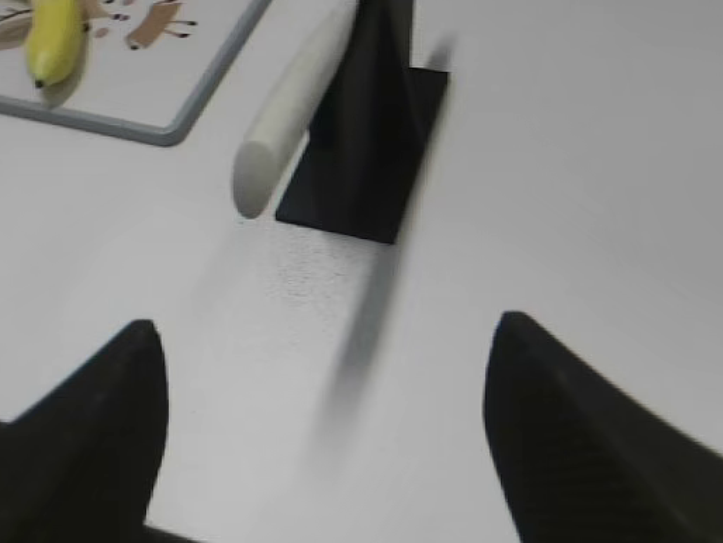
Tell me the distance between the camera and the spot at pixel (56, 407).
About 3.4 inches
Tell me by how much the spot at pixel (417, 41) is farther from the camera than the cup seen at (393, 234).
I can't see the cup here.
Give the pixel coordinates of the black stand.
(369, 127)
